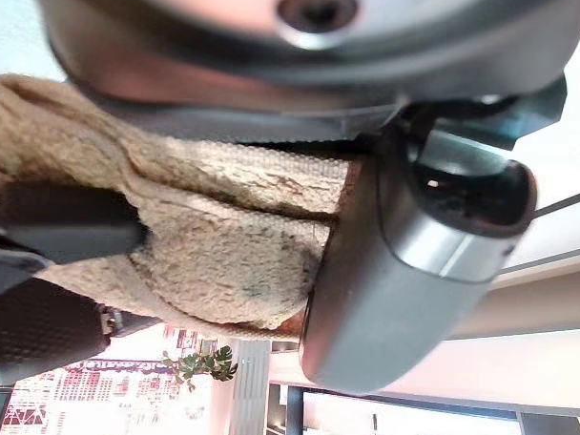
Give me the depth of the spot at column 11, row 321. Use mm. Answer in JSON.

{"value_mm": 155}

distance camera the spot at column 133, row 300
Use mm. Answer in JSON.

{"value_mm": 114}

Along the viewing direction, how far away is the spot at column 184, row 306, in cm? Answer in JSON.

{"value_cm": 11.1}

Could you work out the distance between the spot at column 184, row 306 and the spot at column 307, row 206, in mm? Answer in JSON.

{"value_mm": 64}

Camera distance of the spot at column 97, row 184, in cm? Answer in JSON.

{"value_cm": 10.6}

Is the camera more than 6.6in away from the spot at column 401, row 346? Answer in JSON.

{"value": false}

